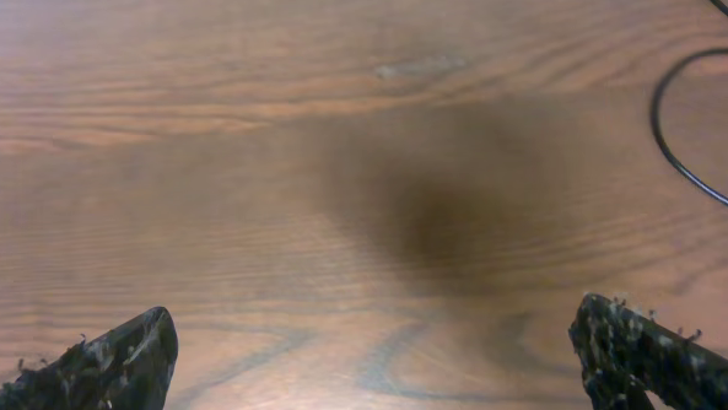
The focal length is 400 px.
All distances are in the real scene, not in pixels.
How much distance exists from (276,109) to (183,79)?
10.4cm

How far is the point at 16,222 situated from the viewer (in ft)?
1.112

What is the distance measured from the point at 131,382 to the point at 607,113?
374mm

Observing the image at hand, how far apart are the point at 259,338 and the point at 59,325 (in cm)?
15.9

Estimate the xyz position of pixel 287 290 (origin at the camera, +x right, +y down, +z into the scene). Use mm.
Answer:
(-57, 64, 302)

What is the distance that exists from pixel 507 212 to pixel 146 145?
31.7cm

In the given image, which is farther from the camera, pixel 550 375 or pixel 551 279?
pixel 551 279

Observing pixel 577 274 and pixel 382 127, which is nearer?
pixel 577 274

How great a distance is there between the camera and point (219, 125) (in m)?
0.358

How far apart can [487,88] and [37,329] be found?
41.5 cm

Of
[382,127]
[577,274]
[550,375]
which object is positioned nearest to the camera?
[550,375]

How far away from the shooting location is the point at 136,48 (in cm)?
39.9

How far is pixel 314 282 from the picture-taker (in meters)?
0.302

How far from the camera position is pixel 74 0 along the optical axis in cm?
43.0

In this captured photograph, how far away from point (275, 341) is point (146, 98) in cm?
26.0

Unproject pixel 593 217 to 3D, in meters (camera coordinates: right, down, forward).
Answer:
(0.175, 0.010, 0.303)

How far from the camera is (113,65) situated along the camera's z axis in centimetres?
39.3

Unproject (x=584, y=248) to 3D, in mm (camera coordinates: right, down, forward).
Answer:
(164, 32, 296)

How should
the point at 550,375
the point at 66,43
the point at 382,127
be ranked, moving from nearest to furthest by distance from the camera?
1. the point at 550,375
2. the point at 382,127
3. the point at 66,43

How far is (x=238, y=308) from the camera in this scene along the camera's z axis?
0.300 m

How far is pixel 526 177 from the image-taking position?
0.318 m

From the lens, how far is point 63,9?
16.80 inches
